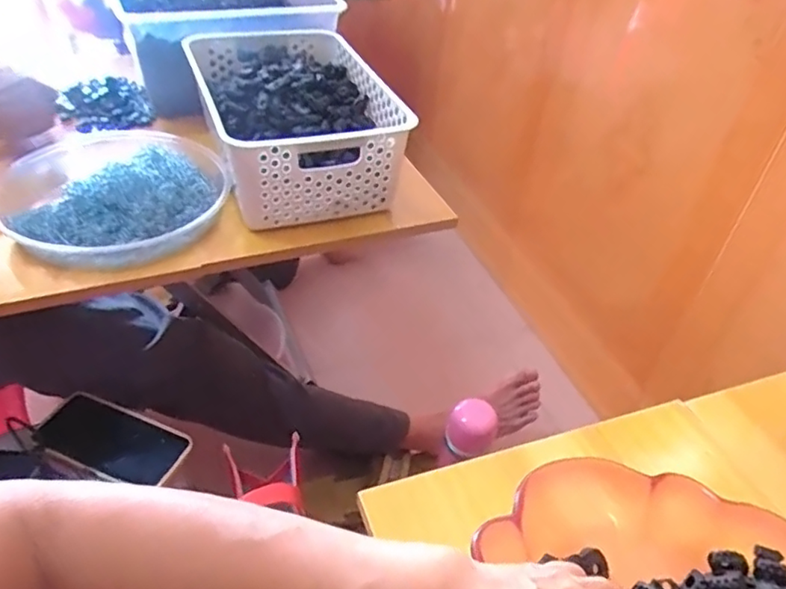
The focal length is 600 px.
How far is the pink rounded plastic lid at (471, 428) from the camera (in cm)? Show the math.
Endpoints: (470, 398), (470, 458)
Actual size ≈ 7.8 cm
Apparent size = 458 - 398 = 60 px
Distance from the camera = focal length · actual size / apparent size = 600 · 7.8 / 60 = 78.0 cm
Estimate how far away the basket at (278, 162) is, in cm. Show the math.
Endpoints: (205, 119), (417, 119)
Actual size ≈ 26.0 cm
Apparent size = 417 - 205 = 212 px
Distance from the camera = focal length · actual size / apparent size = 600 · 26.0 / 212 = 73.6 cm
